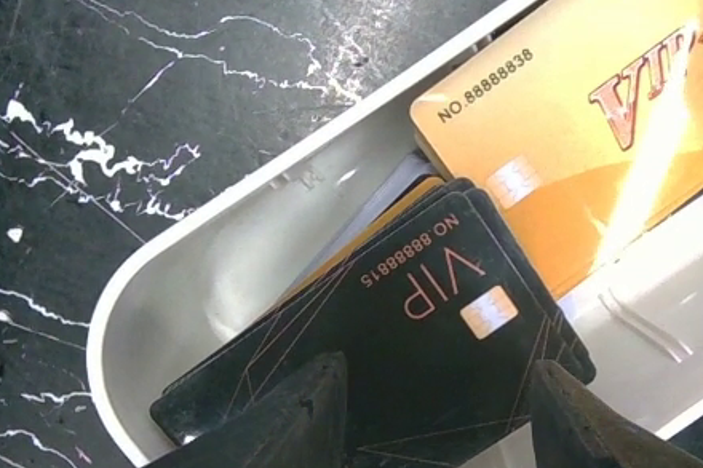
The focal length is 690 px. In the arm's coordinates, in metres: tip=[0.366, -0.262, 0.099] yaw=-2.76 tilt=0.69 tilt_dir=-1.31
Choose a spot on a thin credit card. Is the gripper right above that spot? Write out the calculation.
Thin credit card: pixel (425, 309)
Where the gripper would land: (431, 363)
Error right in the image ~ -0.001 m
Error up in the image ~ 0.013 m
Image right, in the arm's axes = (cos(yaw), sin(yaw)) = (cos(-2.76), sin(-2.76)) = (-0.928, -0.372)
Image up, in the arm's axes = (-sin(yaw), cos(yaw)) = (0.372, -0.928)
Move = error right * image right + error up * image up = -0.001 * (-0.928, -0.372) + 0.013 * (0.372, -0.928) = (0.006, -0.012) m
Goal = tip + move = (0.366, -0.262) + (0.006, -0.012) = (0.372, -0.274) m
Distance to move = sqrt(0.006**2 + (-0.012)**2) = 0.013 m
Lined up (within 0.02 m)? 0.013 < 0.02, so yes
